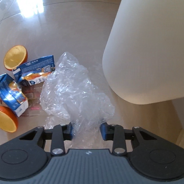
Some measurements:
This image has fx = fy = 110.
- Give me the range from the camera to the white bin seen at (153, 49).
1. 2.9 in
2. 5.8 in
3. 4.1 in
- 3.
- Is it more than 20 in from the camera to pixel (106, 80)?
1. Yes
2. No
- 2.
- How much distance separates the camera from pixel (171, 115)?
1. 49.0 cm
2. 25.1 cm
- 2.
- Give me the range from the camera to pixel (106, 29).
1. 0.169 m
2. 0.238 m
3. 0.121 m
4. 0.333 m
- 4.
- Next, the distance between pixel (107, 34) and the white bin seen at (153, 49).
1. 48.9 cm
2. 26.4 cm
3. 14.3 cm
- 2.
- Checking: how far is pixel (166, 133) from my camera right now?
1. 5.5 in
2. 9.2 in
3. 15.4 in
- 2.
